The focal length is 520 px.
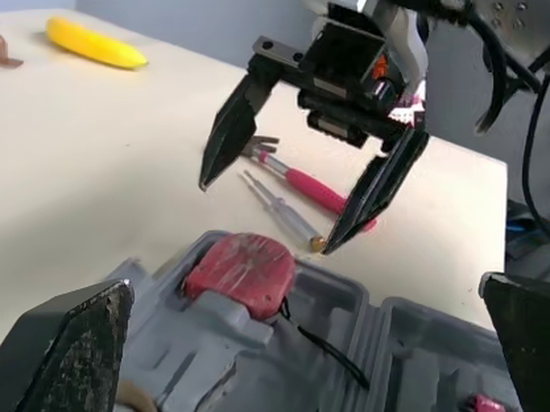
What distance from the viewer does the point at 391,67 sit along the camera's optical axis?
0.907ft

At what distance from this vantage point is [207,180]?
0.301 metres

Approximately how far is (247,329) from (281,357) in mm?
25

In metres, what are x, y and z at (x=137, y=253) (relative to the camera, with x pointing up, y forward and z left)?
(-0.032, 0.340, 0.090)

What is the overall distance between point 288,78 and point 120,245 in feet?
0.510

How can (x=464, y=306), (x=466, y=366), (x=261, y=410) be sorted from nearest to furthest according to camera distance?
(x=261, y=410) < (x=466, y=366) < (x=464, y=306)

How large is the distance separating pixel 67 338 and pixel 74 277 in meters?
0.253

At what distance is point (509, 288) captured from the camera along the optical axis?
94mm

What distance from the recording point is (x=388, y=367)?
281 millimetres

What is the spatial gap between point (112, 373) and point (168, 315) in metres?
0.198

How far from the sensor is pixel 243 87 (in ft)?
0.969

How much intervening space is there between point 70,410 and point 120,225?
310 mm

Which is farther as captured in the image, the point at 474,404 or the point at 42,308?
the point at 474,404

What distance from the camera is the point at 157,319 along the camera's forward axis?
0.277 metres

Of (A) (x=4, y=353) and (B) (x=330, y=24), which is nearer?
(A) (x=4, y=353)

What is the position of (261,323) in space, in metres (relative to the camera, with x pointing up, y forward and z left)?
(-0.067, 0.292, 0.007)

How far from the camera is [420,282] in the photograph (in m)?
0.385

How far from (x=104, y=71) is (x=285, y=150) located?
0.921ft

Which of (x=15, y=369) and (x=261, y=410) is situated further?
(x=261, y=410)

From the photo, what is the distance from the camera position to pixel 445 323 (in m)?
0.322

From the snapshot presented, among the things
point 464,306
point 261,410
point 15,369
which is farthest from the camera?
point 464,306

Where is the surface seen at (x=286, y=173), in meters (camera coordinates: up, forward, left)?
(0.030, 0.488, -0.011)

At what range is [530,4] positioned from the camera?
28.6cm
